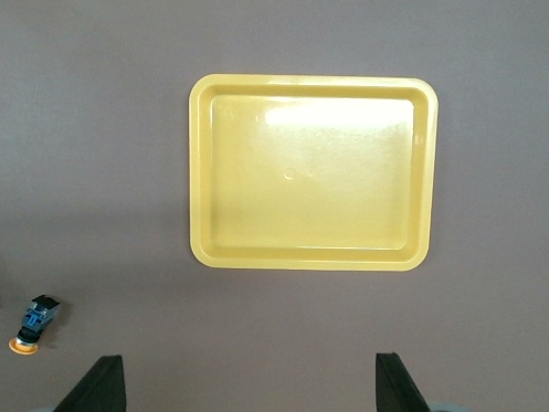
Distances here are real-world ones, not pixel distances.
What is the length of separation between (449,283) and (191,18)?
1.724 feet

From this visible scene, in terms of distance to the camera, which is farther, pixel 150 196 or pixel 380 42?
pixel 150 196

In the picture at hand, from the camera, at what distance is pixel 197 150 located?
1.930ft

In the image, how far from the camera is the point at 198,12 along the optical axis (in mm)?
583

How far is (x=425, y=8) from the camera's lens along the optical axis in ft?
1.882

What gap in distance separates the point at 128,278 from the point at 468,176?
0.517 meters

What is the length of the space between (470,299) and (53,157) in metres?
0.643

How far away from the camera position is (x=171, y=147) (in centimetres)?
60.9

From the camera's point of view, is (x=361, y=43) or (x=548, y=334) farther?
(x=548, y=334)

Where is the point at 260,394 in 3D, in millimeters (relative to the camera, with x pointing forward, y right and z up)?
(656, -22, -291)

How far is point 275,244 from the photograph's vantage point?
2.046ft

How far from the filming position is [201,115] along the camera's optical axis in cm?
58.3

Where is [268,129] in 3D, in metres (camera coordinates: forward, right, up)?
(0.601, -0.008, 0.107)

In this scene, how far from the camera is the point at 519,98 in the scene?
0.586 m

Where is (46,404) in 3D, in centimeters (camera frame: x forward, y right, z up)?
(67.0, -35.8, -31.3)

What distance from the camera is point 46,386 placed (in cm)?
66.5

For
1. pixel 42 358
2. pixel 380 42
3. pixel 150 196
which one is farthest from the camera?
pixel 42 358

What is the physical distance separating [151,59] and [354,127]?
29.7 centimetres

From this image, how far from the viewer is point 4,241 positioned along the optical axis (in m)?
0.636

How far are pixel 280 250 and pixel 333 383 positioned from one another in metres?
0.225

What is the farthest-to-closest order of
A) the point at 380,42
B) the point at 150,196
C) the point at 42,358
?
the point at 42,358 > the point at 150,196 > the point at 380,42

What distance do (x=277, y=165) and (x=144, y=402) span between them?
42.3 cm

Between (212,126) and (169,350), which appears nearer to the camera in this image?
(212,126)
